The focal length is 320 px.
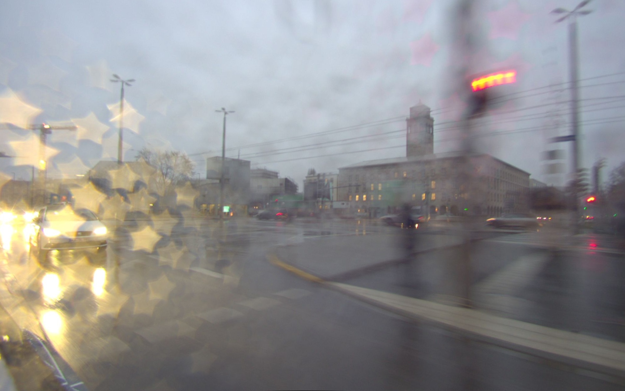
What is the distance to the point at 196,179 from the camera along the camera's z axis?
153 feet

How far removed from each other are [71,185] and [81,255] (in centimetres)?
223

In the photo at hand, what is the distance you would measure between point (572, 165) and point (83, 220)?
13.8 metres

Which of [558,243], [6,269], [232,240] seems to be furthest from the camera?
[232,240]

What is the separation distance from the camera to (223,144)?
4396 cm

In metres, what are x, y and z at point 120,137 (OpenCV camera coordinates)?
(-19.48, -5.82, 33.90)

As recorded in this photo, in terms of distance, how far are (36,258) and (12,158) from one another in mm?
24568

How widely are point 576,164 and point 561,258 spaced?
147 cm

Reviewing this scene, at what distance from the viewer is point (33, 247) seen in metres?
10.4

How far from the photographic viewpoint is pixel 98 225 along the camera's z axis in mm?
10917

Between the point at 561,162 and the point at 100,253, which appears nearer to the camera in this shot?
the point at 561,162

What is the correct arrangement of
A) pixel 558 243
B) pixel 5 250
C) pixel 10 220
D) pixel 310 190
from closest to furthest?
1. pixel 558 243
2. pixel 5 250
3. pixel 10 220
4. pixel 310 190

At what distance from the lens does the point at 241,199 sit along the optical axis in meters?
79.8

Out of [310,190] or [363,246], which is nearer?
[363,246]

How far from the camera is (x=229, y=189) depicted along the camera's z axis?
254ft

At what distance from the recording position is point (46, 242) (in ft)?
33.6

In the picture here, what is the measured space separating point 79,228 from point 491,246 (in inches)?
545

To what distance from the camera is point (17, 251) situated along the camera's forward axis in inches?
398

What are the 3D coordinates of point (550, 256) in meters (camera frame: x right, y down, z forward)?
(3.97, 0.99, 5.31)

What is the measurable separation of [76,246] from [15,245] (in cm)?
300

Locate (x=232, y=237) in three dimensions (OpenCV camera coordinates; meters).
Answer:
(-9.10, 5.10, 39.34)

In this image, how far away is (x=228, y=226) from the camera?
39225 millimetres

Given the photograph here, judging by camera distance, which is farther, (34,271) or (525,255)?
(34,271)
